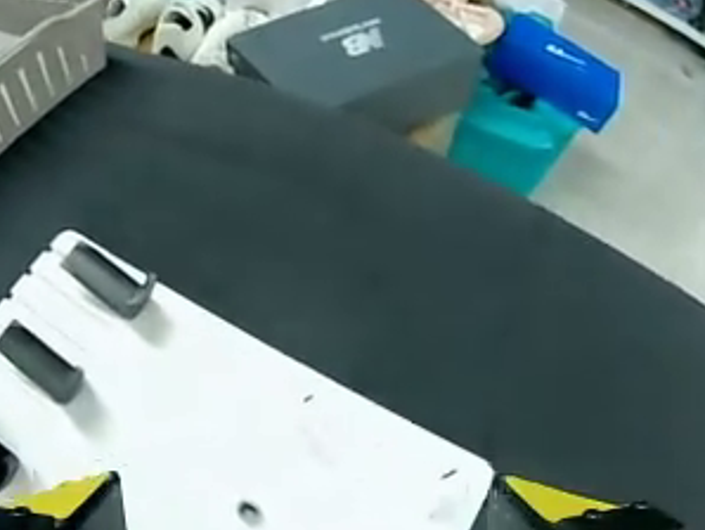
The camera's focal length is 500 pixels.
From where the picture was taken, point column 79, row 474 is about 20.9 cm away.
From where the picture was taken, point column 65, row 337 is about 24.9 cm away.
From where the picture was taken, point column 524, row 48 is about 107.2 cm away.
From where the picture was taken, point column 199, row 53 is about 72.6 cm away.
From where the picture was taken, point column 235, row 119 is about 36.6 cm away.
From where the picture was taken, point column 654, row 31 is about 229.2 cm away.
